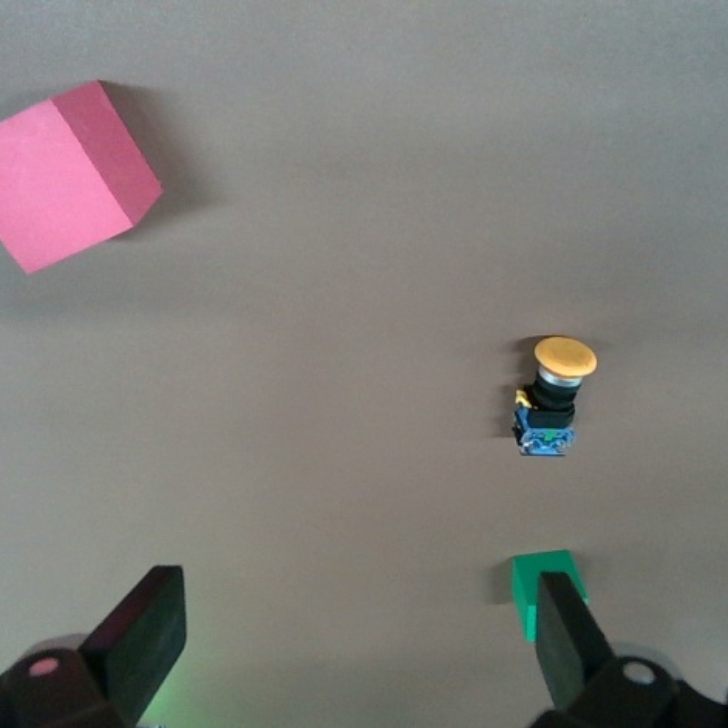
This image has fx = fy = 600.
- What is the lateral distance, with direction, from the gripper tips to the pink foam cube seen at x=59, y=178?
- 5.4 inches to the left
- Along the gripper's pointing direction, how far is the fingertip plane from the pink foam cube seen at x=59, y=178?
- ~4.2 inches
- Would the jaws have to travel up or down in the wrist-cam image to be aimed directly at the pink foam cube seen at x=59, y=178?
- Up
